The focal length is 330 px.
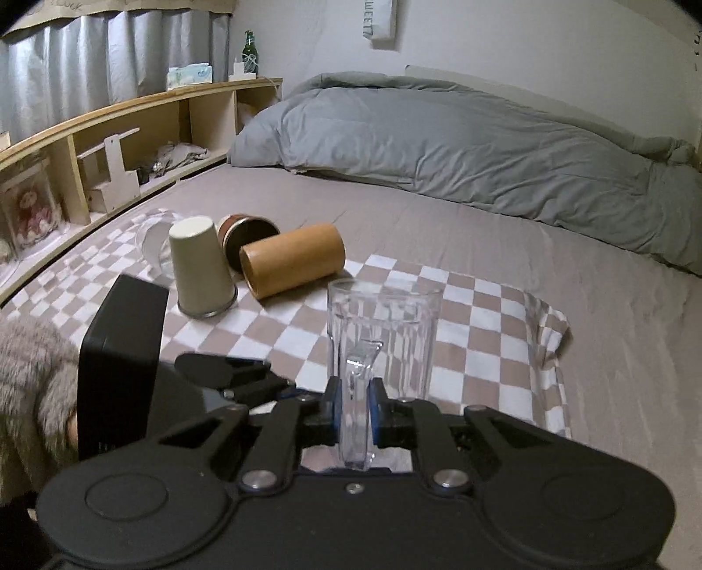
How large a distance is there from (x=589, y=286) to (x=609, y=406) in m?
0.34

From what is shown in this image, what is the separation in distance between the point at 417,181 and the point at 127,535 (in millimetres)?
988

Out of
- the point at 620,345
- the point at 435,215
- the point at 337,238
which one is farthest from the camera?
the point at 435,215

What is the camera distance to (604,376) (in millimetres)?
399

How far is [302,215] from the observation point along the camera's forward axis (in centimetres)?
75.0

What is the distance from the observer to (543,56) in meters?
0.82

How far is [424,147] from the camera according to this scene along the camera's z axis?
0.88 metres

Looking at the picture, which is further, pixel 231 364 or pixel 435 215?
pixel 435 215

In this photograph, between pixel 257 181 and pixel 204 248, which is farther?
pixel 257 181

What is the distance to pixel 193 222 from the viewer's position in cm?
32.6

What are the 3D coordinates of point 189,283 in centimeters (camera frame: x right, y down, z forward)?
(-19.3, -2.5, 33.6)

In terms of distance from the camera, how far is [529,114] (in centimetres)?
90.6

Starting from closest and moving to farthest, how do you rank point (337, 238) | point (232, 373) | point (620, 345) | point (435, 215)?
point (232, 373), point (337, 238), point (620, 345), point (435, 215)

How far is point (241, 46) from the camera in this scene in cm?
110.4

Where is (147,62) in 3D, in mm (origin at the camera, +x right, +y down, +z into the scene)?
(-800, -916, 769)

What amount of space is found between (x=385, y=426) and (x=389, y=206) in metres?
0.81

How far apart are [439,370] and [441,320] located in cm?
7.6

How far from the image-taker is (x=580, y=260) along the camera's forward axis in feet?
2.24

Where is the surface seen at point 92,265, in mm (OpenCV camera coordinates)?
(-462, -69, 424)

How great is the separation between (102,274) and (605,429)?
785mm

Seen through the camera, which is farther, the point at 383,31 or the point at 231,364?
the point at 383,31

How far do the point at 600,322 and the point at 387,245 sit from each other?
464 mm

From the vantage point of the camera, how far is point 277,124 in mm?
940
